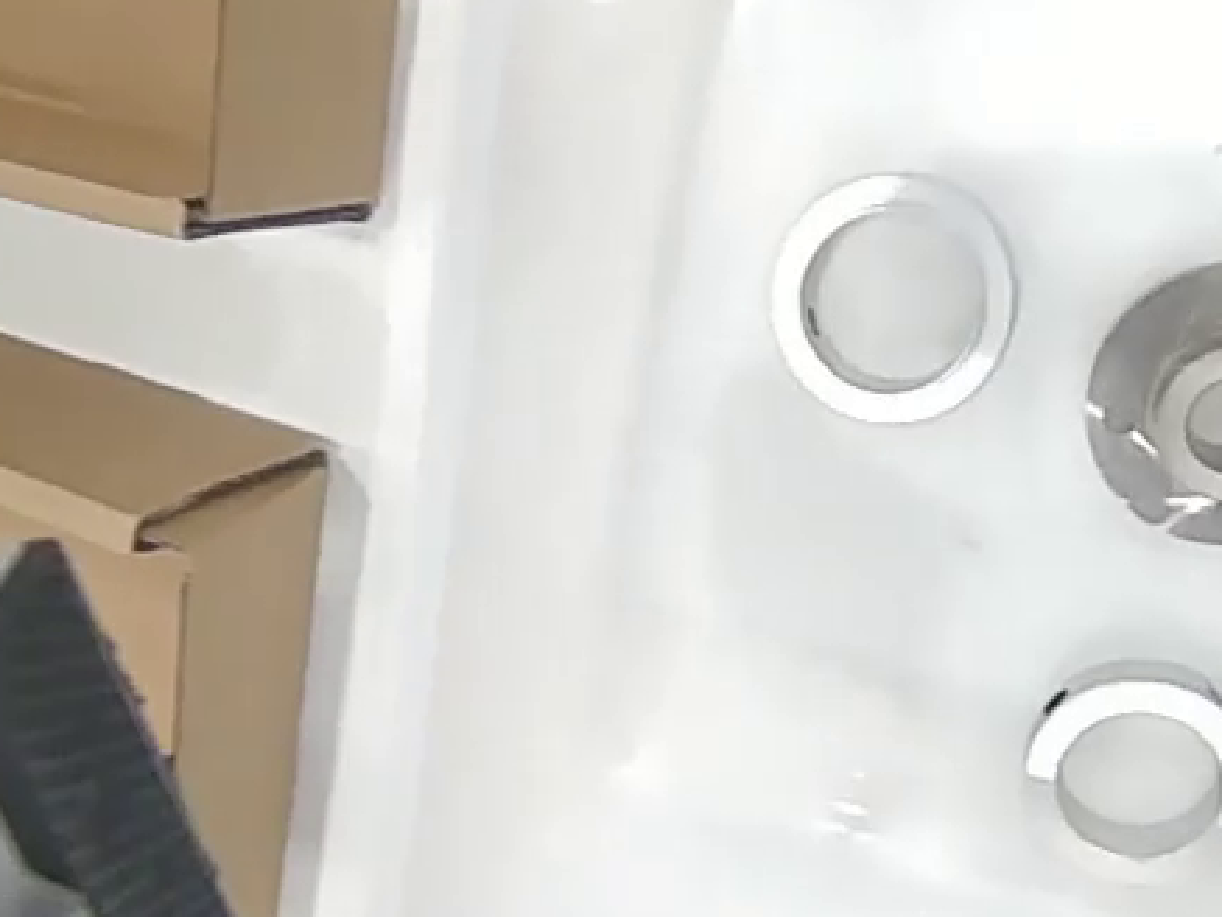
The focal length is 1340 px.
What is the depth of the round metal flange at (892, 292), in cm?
26.4
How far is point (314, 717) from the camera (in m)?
0.350
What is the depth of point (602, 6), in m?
0.275
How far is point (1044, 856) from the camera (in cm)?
31.2
